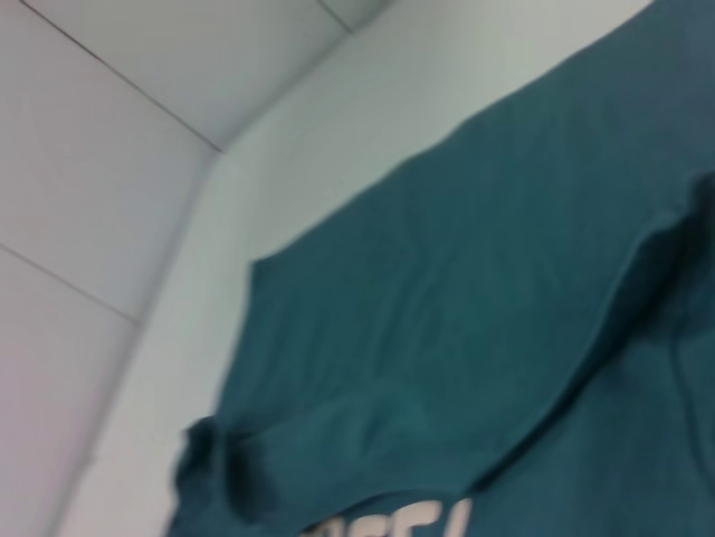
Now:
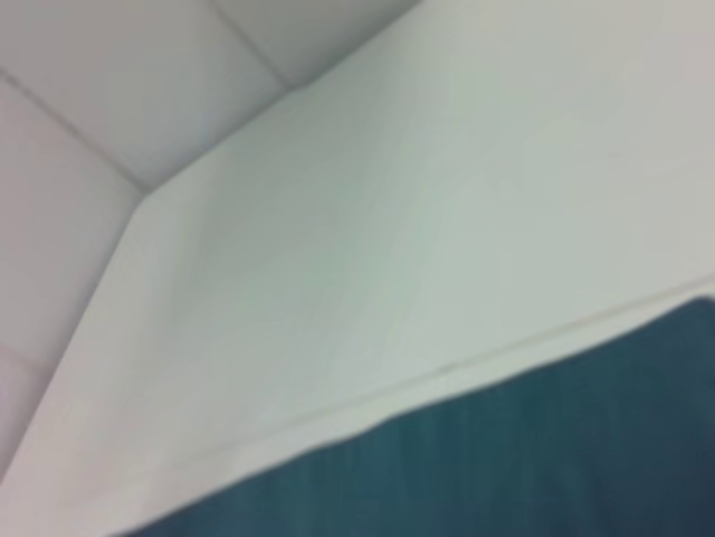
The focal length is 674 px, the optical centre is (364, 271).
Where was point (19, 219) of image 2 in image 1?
[110, 182]
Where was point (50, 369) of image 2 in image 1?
[145, 322]
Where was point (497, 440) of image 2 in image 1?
[570, 322]
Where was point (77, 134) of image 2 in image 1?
[159, 100]
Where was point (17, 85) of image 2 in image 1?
[101, 54]
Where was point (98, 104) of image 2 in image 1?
[177, 67]
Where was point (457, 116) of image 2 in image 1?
[526, 26]
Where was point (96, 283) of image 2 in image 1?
[184, 242]
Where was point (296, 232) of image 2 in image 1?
[366, 165]
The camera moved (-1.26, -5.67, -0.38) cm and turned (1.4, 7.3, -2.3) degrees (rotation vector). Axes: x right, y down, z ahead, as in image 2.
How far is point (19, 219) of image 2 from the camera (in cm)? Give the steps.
In image 1: (110, 182)
Lens distortion: small
Without the rotation = (110, 182) rotated by (-1.4, -7.3, 2.3) degrees = (11, 182)
Shift in y = 182 - 219 = -37 px
Pixels from centre = 182 - 271 = -89 px
Depth = (focal length * move down - pixels from centre * move ahead) / shift = (674 * (-5.67) - (-89) * (-0.38)) / (-37) = (-3821.58 - 33.82) / (-37) = -3855.4 / (-37) = 104.2 cm
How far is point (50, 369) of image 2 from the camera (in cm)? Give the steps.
In image 1: (145, 322)
Lens distortion: small
Without the rotation = (145, 322) rotated by (-1.4, -7.3, 2.3) degrees = (42, 331)
Shift in y = 331 - 369 = -38 px
Pixels from centre = 331 - 271 = 60 px
Depth = (focal length * move down - pixels from centre * move ahead) / shift = (674 * (-5.67) - 60 * (-0.38)) / (-38) = (-3821.58 - (-22.8)) / (-38) = -3798.78 / (-38) = 100.0 cm
